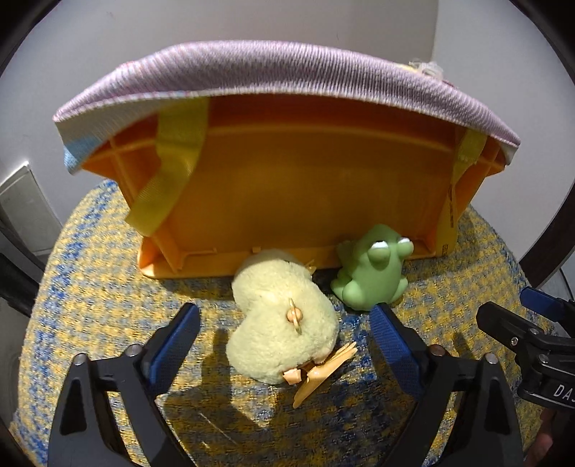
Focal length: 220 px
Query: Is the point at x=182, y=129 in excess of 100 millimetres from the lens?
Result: no
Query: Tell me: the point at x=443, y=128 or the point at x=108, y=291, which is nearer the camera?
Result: the point at x=443, y=128
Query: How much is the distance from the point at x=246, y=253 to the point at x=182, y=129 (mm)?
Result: 100 millimetres
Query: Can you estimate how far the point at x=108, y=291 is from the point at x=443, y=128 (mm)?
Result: 259 millimetres
